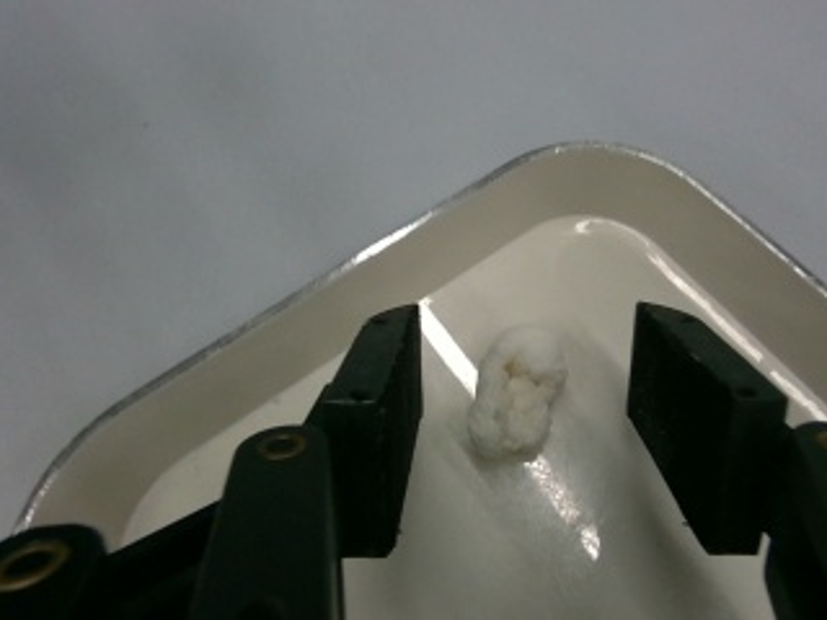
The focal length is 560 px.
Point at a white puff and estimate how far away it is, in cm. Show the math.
Location: (523, 370)
Opposite edges: (503, 455), (533, 326)
Span in pixels = √((533 − 503)² + (455 − 326)²) = 132 px
True span ≈ 2.6 cm
Depth = focal length × true span ÷ span in pixels = 560 × 2.6 ÷ 132 = 11.0 cm
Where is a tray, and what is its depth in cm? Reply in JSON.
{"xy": [551, 536], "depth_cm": 10.5}
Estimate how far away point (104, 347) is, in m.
0.128
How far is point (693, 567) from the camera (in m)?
0.102
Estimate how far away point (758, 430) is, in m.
0.066
